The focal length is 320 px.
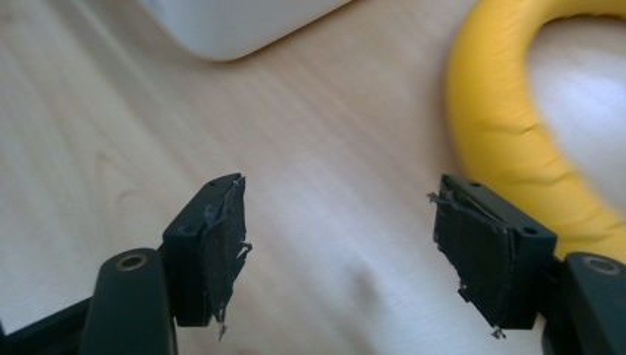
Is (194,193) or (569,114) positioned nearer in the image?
(194,193)

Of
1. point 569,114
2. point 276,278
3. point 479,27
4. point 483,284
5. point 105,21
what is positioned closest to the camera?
point 483,284

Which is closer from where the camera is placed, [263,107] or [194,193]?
[194,193]

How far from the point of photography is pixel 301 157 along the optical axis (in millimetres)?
181

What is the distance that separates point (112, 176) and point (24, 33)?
0.139 metres

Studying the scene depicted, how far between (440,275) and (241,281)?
0.096 meters

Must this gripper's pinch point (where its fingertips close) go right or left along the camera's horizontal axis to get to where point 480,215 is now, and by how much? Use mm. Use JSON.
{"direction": "right", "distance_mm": 33}

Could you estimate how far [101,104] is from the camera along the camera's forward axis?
194mm

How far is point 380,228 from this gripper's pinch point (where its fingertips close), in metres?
0.061

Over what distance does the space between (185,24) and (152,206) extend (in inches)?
4.12

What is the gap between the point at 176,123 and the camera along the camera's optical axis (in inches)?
7.42

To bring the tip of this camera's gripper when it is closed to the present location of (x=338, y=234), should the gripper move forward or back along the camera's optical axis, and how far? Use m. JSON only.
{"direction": "forward", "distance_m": 0.050}

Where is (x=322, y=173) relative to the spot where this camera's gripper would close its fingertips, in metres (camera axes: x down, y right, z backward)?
(-0.011, -0.003, -0.065)

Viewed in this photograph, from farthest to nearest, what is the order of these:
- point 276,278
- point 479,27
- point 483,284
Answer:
point 479,27, point 276,278, point 483,284

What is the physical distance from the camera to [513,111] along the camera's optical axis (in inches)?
5.86

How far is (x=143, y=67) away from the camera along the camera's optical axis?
0.681ft

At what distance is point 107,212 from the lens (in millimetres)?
164

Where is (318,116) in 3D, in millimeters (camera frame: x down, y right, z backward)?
(-38, 4, -194)

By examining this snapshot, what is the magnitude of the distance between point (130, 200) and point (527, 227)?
0.565ft

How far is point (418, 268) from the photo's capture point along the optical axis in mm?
157

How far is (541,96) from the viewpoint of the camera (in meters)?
0.209

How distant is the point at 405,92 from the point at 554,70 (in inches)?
4.37

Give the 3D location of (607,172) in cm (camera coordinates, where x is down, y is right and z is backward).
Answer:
(-0.4, 17.4, -18.8)

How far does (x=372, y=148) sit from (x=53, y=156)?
0.180 m

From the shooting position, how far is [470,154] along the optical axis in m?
0.157

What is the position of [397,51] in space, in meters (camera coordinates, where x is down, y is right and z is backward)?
(-0.088, 0.059, -0.220)
